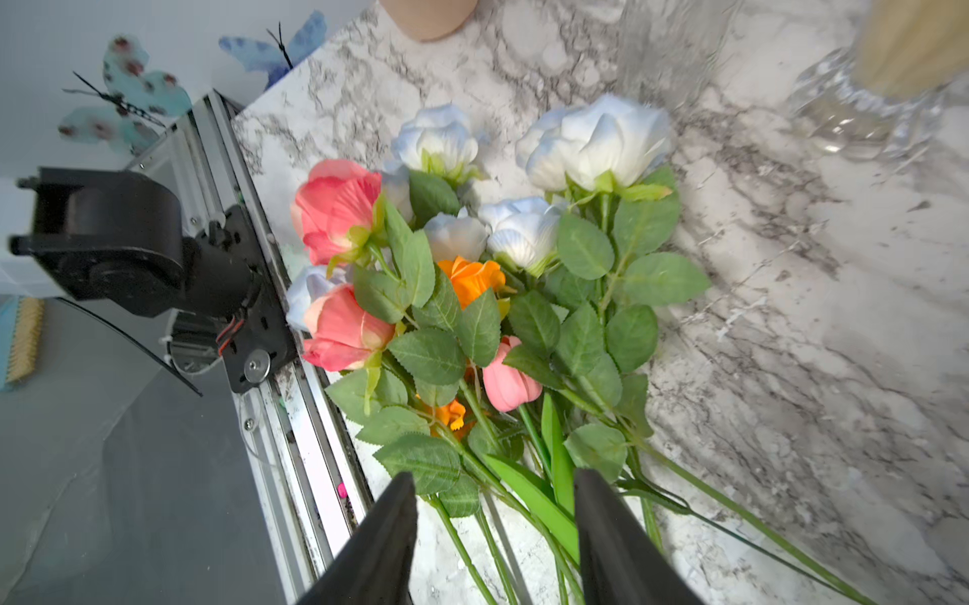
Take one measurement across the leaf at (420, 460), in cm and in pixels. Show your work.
True size: about 4.6 cm
Edges: (400, 437), (446, 489)
Apparent size = sqrt((446 - 400)^2 + (489 - 437)^2) = 69 px
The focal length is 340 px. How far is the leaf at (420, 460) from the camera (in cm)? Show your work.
Distance from the camera = focal length * true size / apparent size = 340 * 4.6 / 69 = 22.7 cm
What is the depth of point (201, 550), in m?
0.30
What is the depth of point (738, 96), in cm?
28.7
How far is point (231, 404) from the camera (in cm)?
33.6
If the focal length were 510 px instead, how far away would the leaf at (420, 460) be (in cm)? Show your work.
Distance from the camera = focal length * true size / apparent size = 510 * 4.6 / 69 = 34.0 cm
